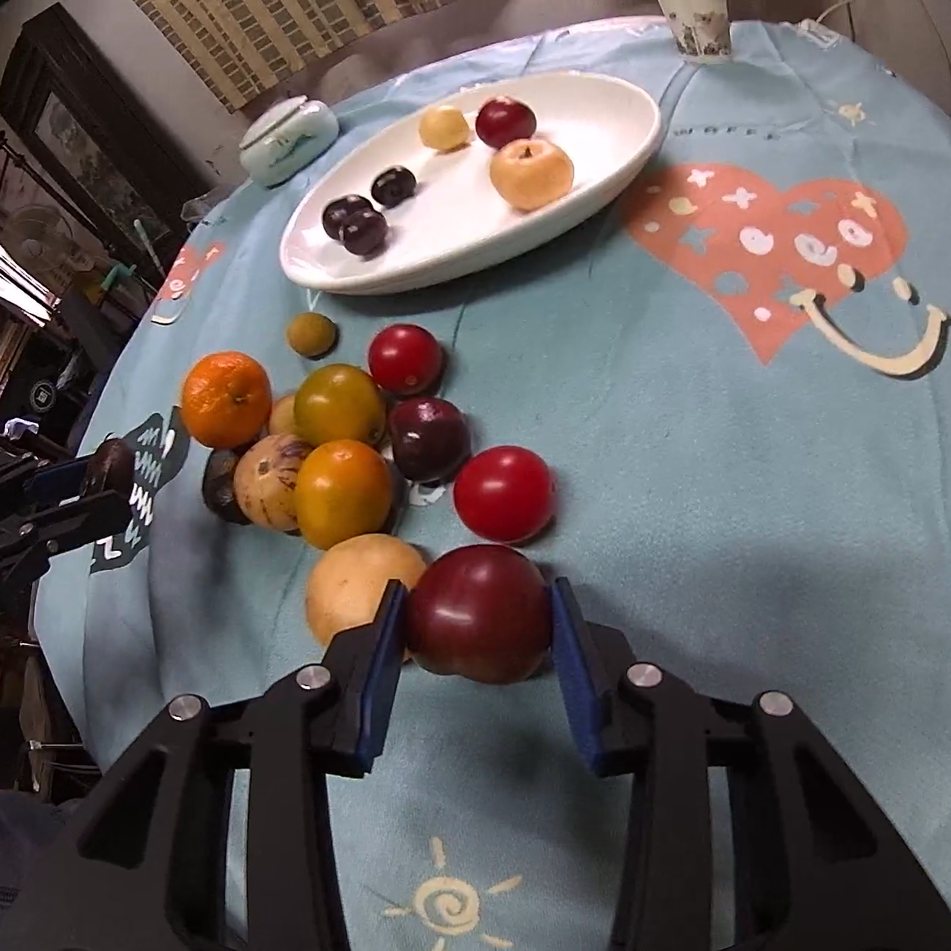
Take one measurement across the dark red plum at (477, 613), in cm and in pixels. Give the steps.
True span ≈ 3.5 cm
Opposite edges: (477, 544), (477, 682)
Span in pixels = 682 − 544 = 138 px
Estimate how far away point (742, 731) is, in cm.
6.2
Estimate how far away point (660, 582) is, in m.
0.12
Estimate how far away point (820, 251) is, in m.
0.14
